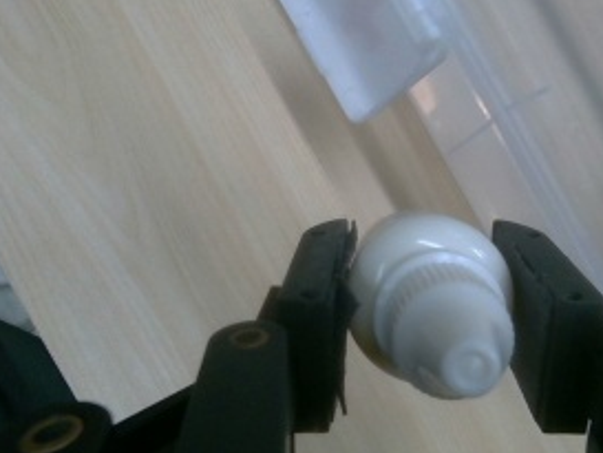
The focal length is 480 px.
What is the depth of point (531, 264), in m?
0.086
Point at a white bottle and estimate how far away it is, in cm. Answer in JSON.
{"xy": [429, 297], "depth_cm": 7.4}
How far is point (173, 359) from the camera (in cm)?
23.4
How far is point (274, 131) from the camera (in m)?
0.240
